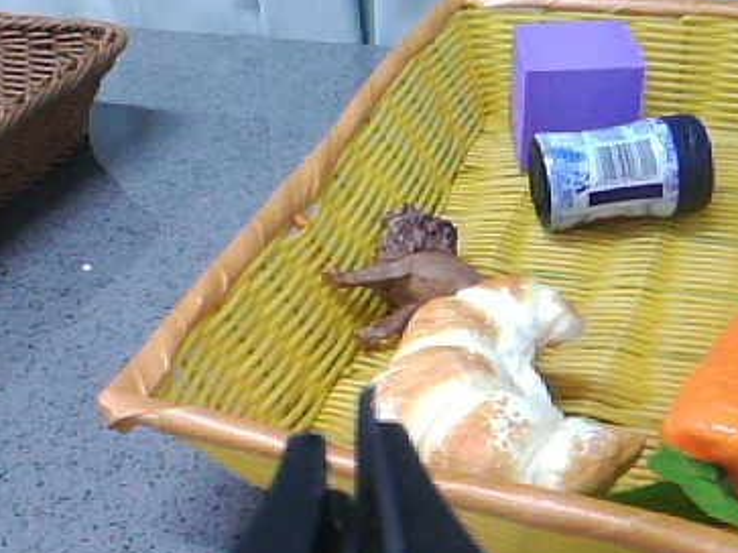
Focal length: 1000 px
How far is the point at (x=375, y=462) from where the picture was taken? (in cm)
The estimated depth of the point at (x=375, y=462) from the camera is 10.3 centimetres.
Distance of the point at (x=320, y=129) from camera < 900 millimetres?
Yes
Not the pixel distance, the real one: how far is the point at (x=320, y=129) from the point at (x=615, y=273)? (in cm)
Going straight from the point at (x=320, y=129) to the point at (x=615, y=273) covers 23.6 centimetres.
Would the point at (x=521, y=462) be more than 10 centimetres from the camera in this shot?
Yes
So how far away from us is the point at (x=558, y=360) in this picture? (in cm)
The camera is separated from the point at (x=558, y=360) by 41.0 centimetres.
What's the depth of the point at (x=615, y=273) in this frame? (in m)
The estimated depth of the point at (x=615, y=273) from the camera is 0.465 metres.
